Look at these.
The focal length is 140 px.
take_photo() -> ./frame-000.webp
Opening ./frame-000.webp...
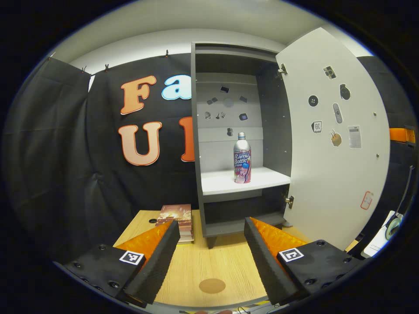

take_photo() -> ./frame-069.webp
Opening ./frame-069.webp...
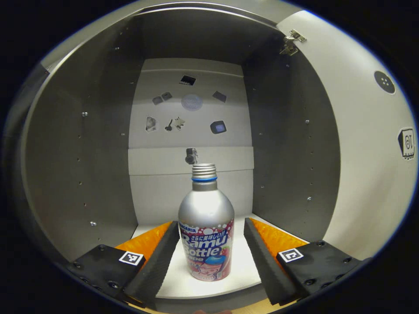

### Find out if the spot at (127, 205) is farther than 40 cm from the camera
nope

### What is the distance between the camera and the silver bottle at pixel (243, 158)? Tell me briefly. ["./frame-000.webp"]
Somewhere near 48.5 cm.

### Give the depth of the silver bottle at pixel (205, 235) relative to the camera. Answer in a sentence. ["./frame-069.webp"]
It's 11.7 cm away.

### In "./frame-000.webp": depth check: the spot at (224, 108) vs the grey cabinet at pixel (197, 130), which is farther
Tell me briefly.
the spot at (224, 108)

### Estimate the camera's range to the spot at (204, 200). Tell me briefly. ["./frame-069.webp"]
13.0 cm or so.

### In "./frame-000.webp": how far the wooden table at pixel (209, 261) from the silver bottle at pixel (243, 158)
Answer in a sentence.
It's about 49.9 cm.

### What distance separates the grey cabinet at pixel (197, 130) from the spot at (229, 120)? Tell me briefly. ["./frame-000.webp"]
Close to 37.1 cm.

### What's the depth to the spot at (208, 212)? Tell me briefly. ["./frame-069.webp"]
12.2 cm from the camera.

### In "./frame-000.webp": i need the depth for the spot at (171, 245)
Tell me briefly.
Around 10.8 cm.

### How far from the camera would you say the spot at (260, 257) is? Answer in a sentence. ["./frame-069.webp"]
I'd say 7.6 cm.

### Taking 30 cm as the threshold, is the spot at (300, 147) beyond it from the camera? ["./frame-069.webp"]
nope

